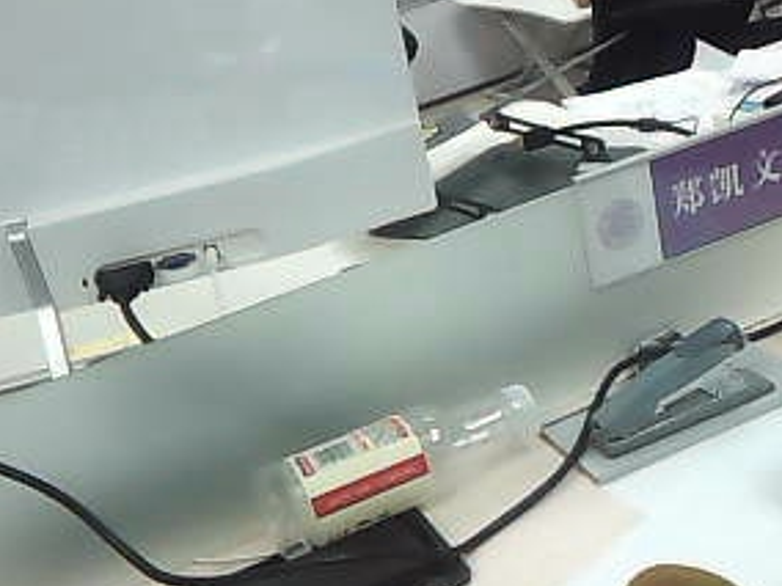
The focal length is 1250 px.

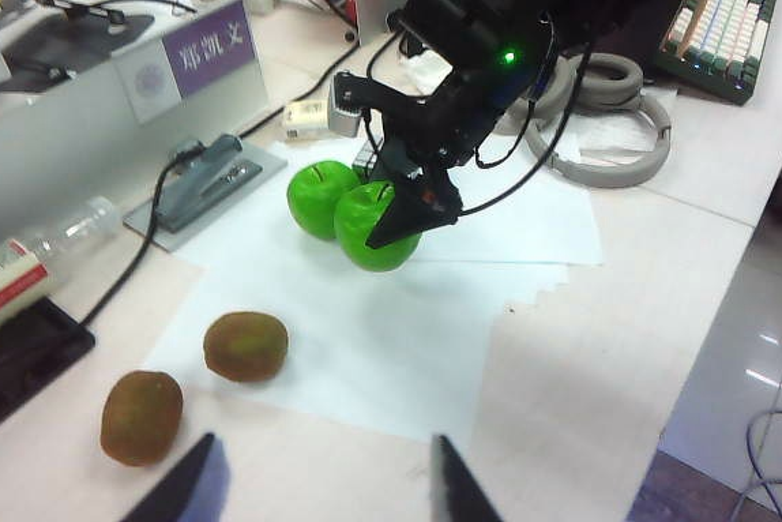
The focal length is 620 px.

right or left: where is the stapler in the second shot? left
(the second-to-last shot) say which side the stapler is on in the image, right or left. right
